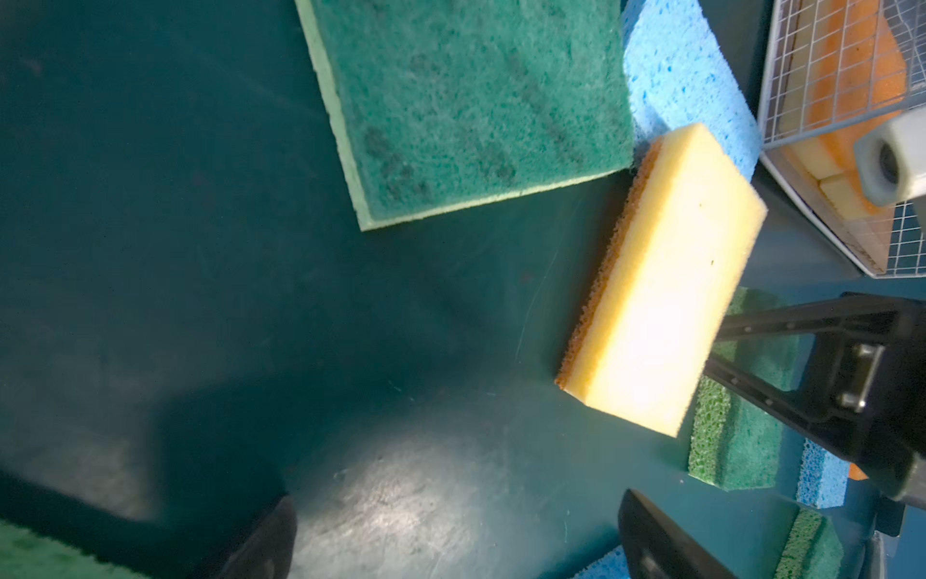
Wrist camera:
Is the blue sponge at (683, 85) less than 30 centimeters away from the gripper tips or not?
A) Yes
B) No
A
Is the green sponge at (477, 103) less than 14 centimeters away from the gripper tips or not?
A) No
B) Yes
B
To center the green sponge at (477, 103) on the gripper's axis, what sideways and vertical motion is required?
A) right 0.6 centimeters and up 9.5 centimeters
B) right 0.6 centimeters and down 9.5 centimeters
A
